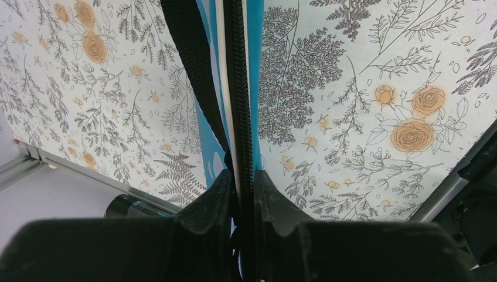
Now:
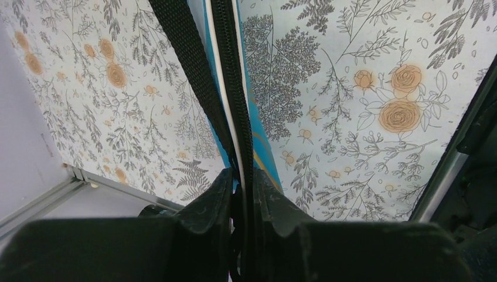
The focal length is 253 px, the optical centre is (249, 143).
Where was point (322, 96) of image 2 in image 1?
[337, 106]
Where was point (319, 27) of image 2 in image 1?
[349, 33]
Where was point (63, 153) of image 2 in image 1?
[15, 128]
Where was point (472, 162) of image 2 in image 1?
[472, 188]
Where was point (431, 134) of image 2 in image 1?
[439, 158]
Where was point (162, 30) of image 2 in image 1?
[160, 5]
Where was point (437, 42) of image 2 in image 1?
[469, 68]
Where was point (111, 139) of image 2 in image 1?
[81, 120]
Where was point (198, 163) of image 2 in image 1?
[185, 157]
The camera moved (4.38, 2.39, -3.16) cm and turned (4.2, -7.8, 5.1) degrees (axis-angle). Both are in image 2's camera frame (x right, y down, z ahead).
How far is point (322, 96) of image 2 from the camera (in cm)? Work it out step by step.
Same point in image 1: (337, 106)
Lens distortion: small
Corrected for the turn = (337, 106) rotated by (-4.2, 7.8, -5.1) degrees = (374, 114)
Disparity in x = 374 - 322 = 52 px
Pixels from centre = 374 - 249 = 125 px
Depth = (focal length × move right - pixels from centre × move ahead) / disparity = (253 × 4.38 - 125 × (-3.16)) / 52 = (1108.14 - (-395)) / 52 = 1503.14 / 52 = 28.9 cm
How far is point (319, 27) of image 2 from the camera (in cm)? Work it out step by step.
Same point in image 1: (349, 33)
Lens distortion: small
Corrected for the turn = (349, 33) rotated by (-4.2, 7.8, -5.1) degrees = (377, 38)
Disparity in x = 377 - 319 = 58 px
Pixels from centre = 377 - 249 = 128 px
Depth = (focal length × move right - pixels from centre × move ahead) / disparity = (253 × 4.38 - 128 × (-3.16)) / 58 = (1108.14 - (-404.48)) / 58 = 1512.62 / 58 = 26.1 cm
